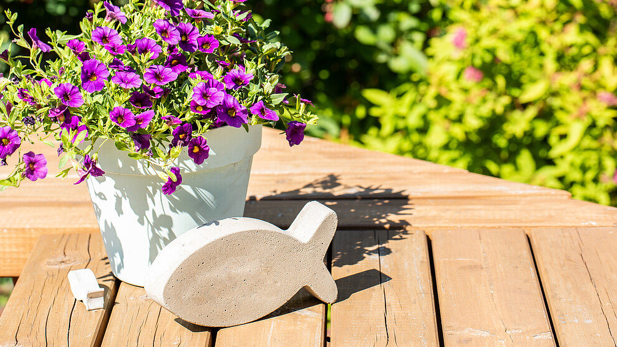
The real-world length of the stone fish figurine at pixel (244, 267) comes to approximately 7.8 in.
The real-world length of the white flower pot comes to approximately 7.9 in.
The range from the camera to the white flower pot is 43.7 in.
